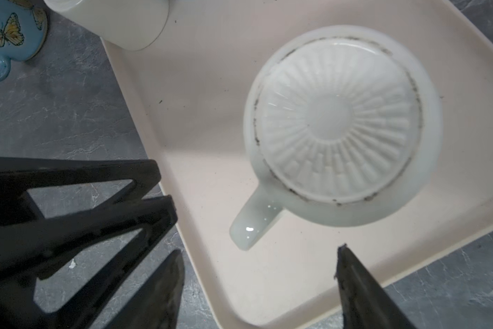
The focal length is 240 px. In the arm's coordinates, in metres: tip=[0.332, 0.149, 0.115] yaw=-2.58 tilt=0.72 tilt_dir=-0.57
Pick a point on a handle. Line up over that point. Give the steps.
Handle: pixel (1, 60)
Where the gripper would land: (301, 221)
Offset right in the picture ≈ -0.391 m
Offset up in the picture ≈ 0.171 m
Picture right, in the arm's axes = (cos(yaw), sin(yaw)) = (cos(-2.58), sin(-2.58)) = (-0.846, -0.533)
Picture up, in the arm's axes = (-sin(yaw), cos(yaw)) = (0.533, -0.846)
Move = offset right × picture right + offset up × picture up = -0.391 × (-0.846, -0.533) + 0.171 × (0.533, -0.846) = (0.422, 0.064) m
Goal = tip + move = (0.332, 0.149) + (0.422, 0.064) = (0.754, 0.213) m
Length of the move = √(0.422² + 0.064²) = 0.427 m
Lined up already (within 0.02 m)? 0.427 ≥ 0.02, so no
